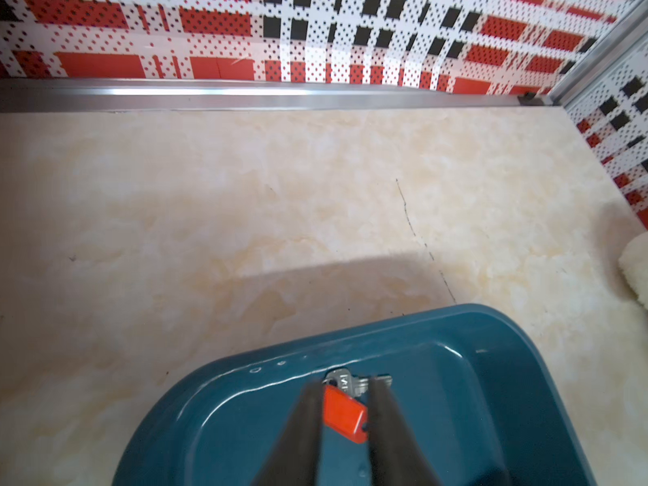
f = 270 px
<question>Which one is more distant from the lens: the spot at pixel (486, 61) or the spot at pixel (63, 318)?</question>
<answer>The spot at pixel (486, 61).</answer>
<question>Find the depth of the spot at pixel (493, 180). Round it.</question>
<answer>Approximately 33cm.</answer>
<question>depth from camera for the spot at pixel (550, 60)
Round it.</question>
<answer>Approximately 41cm.</answer>
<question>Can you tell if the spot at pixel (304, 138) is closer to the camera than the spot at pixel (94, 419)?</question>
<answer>No.</answer>
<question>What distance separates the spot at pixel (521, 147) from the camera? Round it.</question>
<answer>Approximately 37cm.</answer>
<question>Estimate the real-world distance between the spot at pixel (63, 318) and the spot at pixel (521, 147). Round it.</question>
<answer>Approximately 52cm.</answer>
